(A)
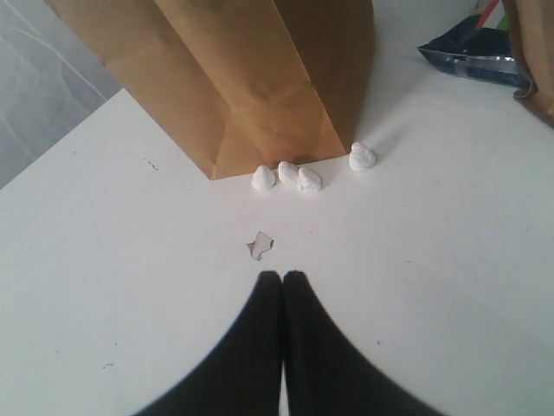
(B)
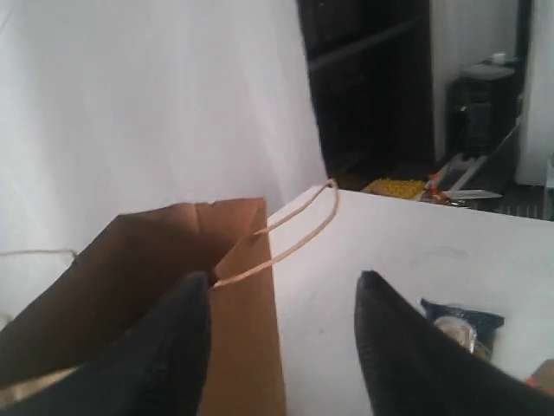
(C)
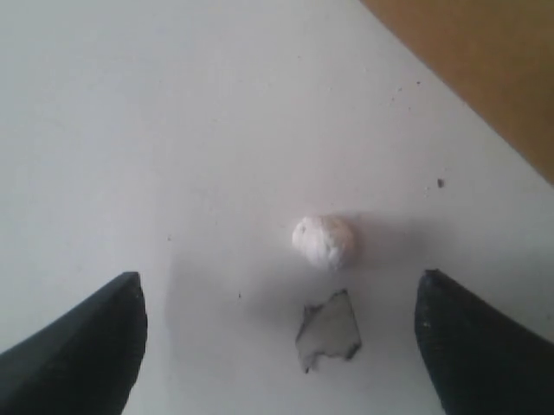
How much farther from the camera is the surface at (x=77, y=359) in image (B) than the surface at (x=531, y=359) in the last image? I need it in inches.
10.9 in

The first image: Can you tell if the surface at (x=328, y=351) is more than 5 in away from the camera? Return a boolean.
false

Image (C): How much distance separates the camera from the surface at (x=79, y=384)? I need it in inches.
3.3 in

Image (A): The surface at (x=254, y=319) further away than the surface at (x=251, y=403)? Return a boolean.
true

